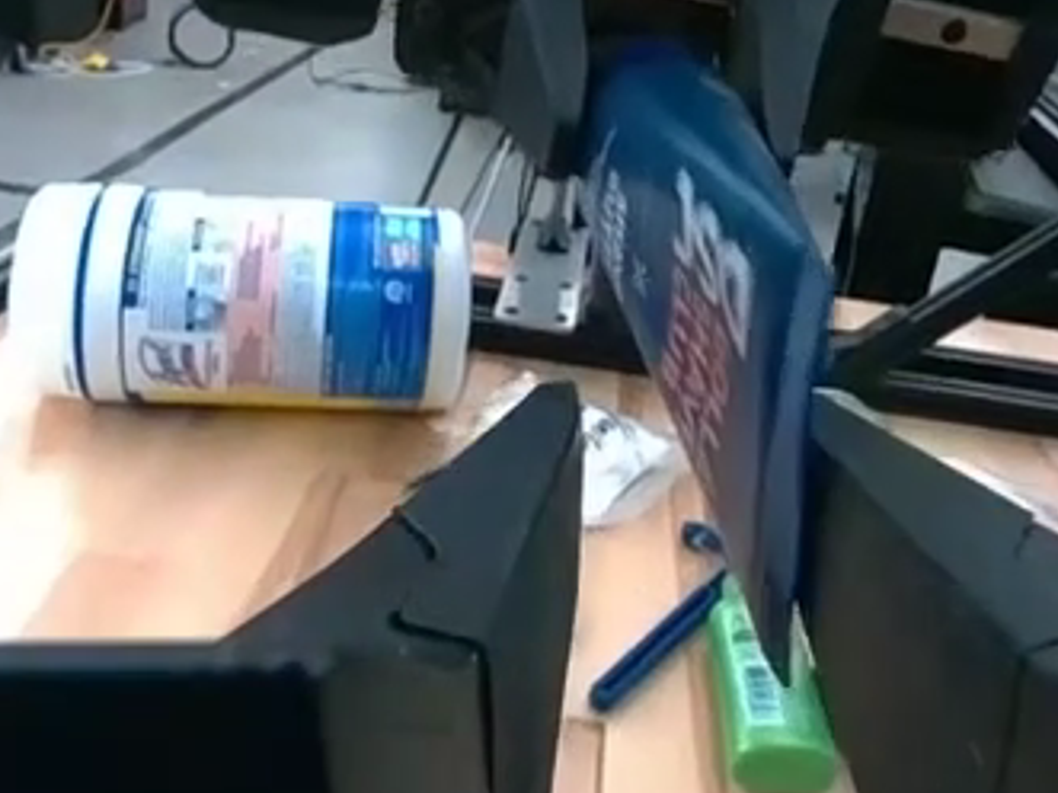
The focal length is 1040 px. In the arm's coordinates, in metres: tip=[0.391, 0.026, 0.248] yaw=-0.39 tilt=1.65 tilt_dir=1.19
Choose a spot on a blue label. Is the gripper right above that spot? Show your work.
Blue label: pixel (385, 305)
Going straight down, the gripper lands at: (683, 429)
Gap right in the image ≈ -0.091 m
Gap up in the image ≈ 0.376 m
Image right, in the arm's axes = (cos(yaw), sin(yaw)) = (cos(-0.39), sin(-0.39)) = (0.925, -0.380)
Image up, in the arm's axes = (-sin(yaw), cos(yaw)) = (0.380, 0.925)
Move = gap right × image right + gap up × image up = -0.091 × (0.925, -0.380) + 0.376 × (0.380, 0.925) = (0.059, 0.382) m
Goal = tip + move = (0.391, 0.026) + (0.059, 0.382) = (0.450, 0.408) m
Distance to move = √(0.059² + 0.382²) = 0.387 m
Lined up (within 0.02 m)? 0.387 ≥ 0.02, so no
